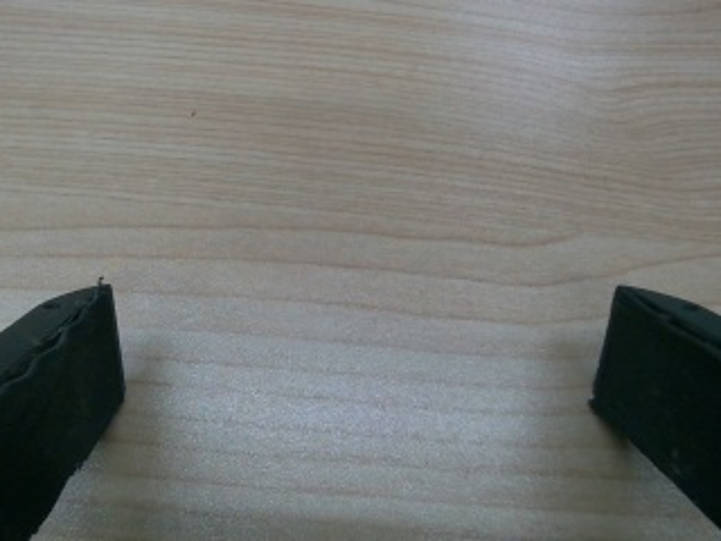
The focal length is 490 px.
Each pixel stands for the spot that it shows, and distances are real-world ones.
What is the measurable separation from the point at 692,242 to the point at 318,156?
90 mm

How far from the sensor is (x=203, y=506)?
0.085m

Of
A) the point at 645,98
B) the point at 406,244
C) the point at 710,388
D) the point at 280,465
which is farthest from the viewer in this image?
the point at 645,98

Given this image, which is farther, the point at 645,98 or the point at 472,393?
the point at 645,98

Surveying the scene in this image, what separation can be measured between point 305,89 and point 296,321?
0.220ft

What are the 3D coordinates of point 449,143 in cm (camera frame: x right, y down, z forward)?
(2.2, -3.2, 12.7)

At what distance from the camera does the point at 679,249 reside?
0.389ft

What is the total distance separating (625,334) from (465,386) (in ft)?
0.100

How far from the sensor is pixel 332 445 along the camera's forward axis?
0.092 m

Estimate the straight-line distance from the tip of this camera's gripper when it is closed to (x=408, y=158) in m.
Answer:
0.038

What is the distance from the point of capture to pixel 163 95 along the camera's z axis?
127 mm

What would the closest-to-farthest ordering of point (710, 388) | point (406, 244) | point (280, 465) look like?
point (710, 388), point (280, 465), point (406, 244)

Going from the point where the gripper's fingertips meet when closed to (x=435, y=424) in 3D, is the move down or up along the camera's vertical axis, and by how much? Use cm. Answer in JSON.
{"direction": "down", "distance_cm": 2.3}

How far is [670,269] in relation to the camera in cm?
11.6

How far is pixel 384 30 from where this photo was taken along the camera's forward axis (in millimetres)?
145

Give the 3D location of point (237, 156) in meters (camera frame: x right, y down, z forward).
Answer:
(-0.031, -0.028, 0.120)

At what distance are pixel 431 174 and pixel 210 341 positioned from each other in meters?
0.066

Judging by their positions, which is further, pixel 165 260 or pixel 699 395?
pixel 165 260

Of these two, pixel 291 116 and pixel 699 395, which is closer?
pixel 699 395

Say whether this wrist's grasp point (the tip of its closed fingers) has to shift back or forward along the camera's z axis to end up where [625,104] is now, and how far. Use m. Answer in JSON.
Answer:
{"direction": "forward", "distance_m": 0.025}

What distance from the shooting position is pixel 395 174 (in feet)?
0.398

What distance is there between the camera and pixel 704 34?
0.503 feet

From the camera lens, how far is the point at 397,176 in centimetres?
12.1

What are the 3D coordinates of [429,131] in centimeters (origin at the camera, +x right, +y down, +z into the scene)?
(1.7, -3.6, 12.8)

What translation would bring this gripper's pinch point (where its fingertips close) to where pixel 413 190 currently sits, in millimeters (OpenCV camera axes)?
(14, -26, 7)

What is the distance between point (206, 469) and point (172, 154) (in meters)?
0.075

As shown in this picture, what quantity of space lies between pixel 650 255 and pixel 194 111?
116mm
